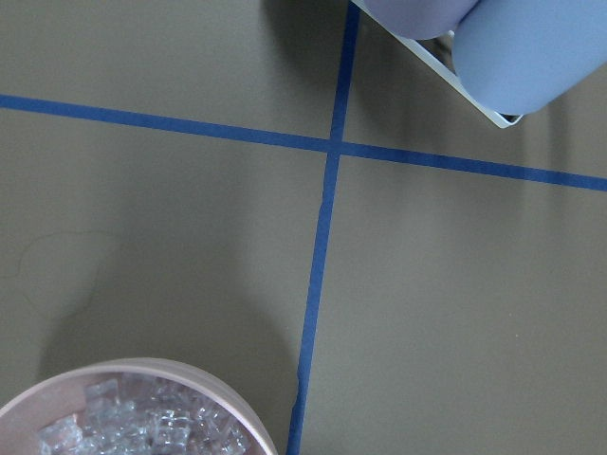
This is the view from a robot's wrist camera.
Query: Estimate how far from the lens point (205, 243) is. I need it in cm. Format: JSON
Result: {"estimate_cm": 34.0}
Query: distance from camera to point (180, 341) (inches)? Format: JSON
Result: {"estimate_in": 13.5}
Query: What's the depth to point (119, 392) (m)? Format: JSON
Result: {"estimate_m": 0.305}
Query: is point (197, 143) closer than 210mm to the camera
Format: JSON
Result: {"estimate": false}
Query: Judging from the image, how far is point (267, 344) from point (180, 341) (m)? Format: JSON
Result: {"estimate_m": 0.068}
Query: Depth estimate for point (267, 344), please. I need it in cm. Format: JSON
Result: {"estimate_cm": 34.4}
